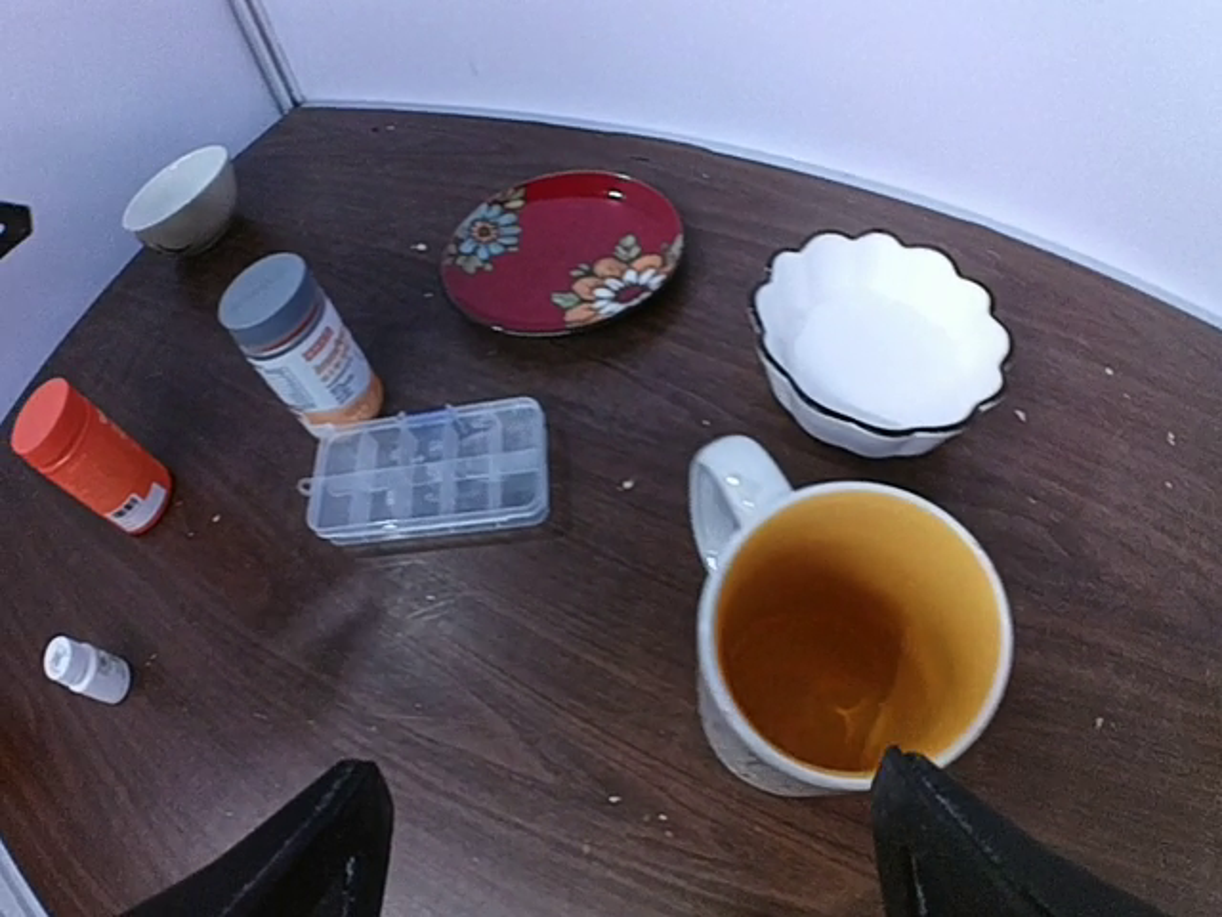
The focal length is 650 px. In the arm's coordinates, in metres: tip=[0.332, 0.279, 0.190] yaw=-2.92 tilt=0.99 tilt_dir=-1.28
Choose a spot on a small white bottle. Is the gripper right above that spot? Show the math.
Small white bottle: pixel (86, 669)
Going straight down, the gripper lands at: (677, 816)
Offset right in the image ≈ -0.314 m
Offset up in the image ≈ 0.039 m
Image right, in the arm's axes = (cos(yaw), sin(yaw)) = (cos(-2.92), sin(-2.92)) = (-0.976, -0.220)
Image up, in the arm's axes = (-sin(yaw), cos(yaw)) = (0.220, -0.976)
Move = offset right × image right + offset up × image up = -0.314 × (-0.976, -0.220) + 0.039 × (0.220, -0.976) = (0.315, 0.031) m
Goal = tip + move = (0.332, 0.279) + (0.315, 0.031) = (0.647, 0.310) m
Length of the move = √(0.315² + 0.031²) = 0.317 m
Lined up (within 0.02 m)? 0.317 ≥ 0.02, so no
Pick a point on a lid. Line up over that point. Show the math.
Lid: pixel (270, 297)
Going straight down, the gripper lands at: (677, 816)
Offset right in the image ≈ -0.176 m
Offset up in the image ≈ 0.209 m
Image right, in the arm's axes = (cos(yaw), sin(yaw)) = (cos(-2.92), sin(-2.92)) = (-0.976, -0.220)
Image up, in the arm's axes = (-sin(yaw), cos(yaw)) = (0.220, -0.976)
Move = offset right × image right + offset up × image up = -0.176 × (-0.976, -0.220) + 0.209 × (0.220, -0.976) = (0.218, -0.165) m
Goal = tip + move = (0.332, 0.279) + (0.218, -0.165) = (0.550, 0.114) m
Length of the move = √(0.218² + (-0.165)²) = 0.273 m
Lined up already (within 0.02 m)? 0.273 ≥ 0.02, so no
